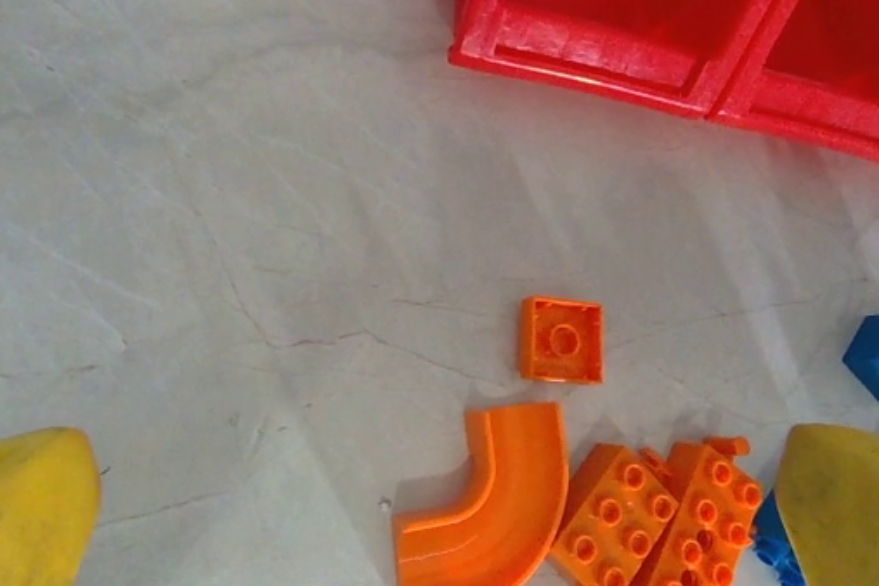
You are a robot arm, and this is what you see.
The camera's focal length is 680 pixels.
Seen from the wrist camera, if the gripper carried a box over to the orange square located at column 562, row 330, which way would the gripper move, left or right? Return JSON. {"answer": "right"}
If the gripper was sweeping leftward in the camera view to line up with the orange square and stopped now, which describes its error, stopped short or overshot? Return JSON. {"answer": "overshot"}
